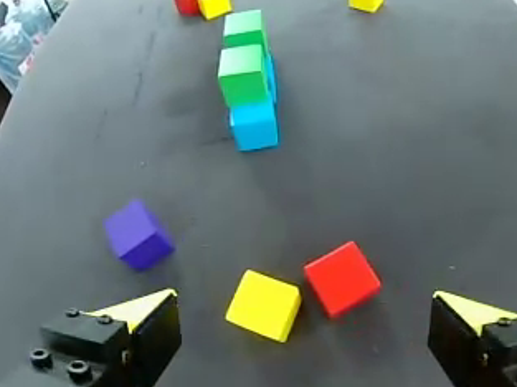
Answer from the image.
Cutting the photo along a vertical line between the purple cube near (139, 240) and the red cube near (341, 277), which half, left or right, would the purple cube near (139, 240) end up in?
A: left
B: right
A: left
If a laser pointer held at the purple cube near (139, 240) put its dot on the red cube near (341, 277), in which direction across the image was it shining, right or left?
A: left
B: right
B: right
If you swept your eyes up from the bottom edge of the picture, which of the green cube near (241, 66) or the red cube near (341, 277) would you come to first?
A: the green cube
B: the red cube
B: the red cube
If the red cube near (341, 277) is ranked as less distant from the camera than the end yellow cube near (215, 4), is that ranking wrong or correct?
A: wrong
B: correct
B: correct
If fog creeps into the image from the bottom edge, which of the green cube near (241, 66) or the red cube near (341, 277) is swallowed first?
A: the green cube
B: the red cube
B: the red cube
